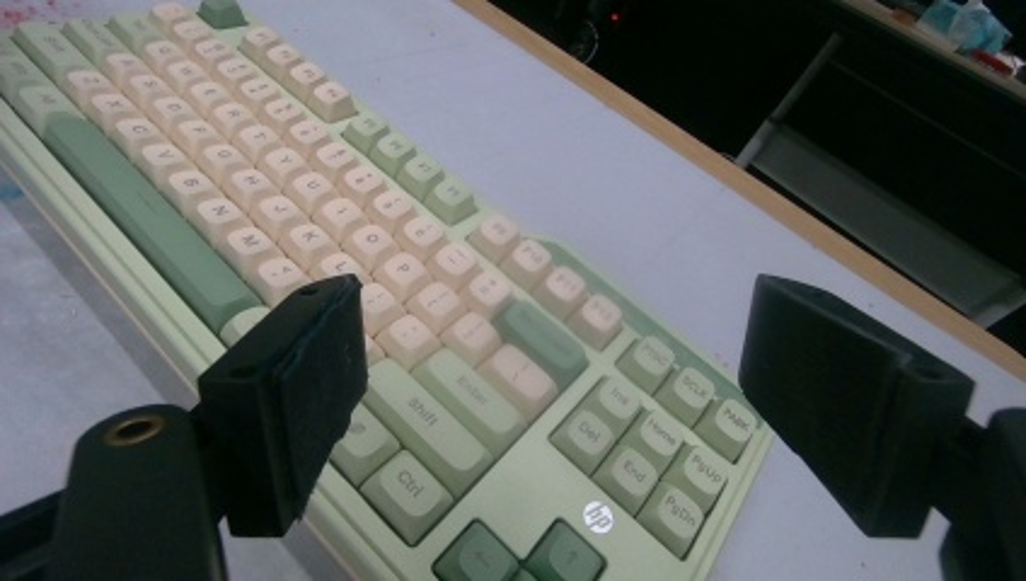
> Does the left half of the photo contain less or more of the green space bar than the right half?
more
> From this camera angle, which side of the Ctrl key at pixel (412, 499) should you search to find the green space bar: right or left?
left
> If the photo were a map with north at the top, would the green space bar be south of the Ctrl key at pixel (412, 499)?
no
